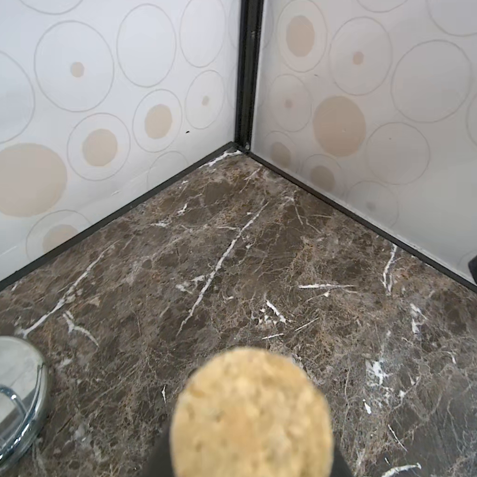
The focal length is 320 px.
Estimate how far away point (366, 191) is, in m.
0.604
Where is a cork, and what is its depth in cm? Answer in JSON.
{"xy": [251, 421], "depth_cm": 6.3}
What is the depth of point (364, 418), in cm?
36.0
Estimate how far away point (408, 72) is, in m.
0.458
